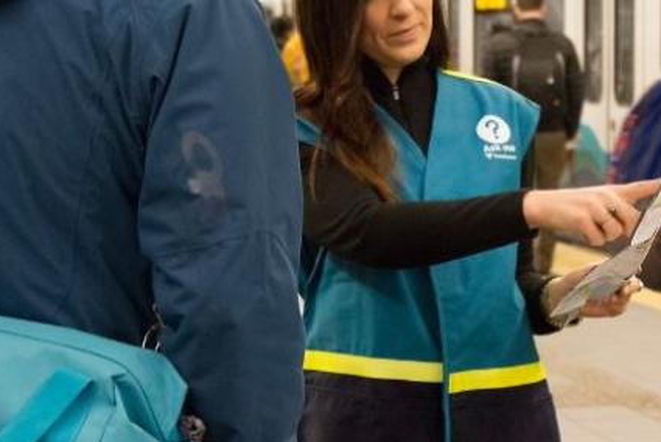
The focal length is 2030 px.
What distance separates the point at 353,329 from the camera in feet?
9.98

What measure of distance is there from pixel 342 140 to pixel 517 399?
0.47 metres

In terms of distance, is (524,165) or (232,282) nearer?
(232,282)

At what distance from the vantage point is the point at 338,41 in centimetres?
306

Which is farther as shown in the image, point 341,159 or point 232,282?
point 341,159

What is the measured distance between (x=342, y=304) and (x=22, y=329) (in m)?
1.06

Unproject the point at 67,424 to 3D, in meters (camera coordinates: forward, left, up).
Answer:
(1.95, 0.25, -0.20)

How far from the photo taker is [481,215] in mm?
2840

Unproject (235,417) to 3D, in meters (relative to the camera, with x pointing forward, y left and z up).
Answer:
(2.05, 0.10, -0.20)

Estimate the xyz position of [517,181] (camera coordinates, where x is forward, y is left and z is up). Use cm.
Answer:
(308, -28, 6)

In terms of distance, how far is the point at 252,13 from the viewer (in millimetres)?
2110

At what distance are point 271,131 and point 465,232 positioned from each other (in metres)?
0.80

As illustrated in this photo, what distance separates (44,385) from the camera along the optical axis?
1.97 meters

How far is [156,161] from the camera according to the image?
205cm

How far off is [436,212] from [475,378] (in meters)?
0.28

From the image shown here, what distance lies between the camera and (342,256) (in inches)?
118

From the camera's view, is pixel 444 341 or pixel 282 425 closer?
pixel 282 425

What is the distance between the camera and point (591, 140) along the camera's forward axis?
12852 mm

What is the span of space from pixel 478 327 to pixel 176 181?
3.47ft

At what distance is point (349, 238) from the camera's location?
2.96 meters

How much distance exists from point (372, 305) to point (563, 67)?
8215mm
